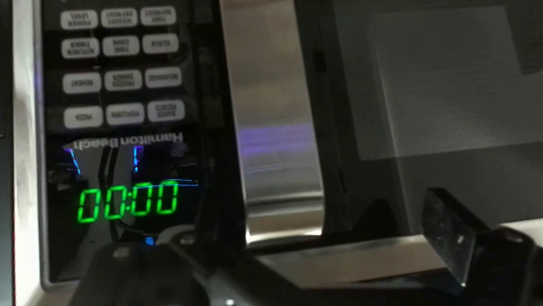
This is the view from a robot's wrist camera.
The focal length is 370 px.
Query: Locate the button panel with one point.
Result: column 122, row 79
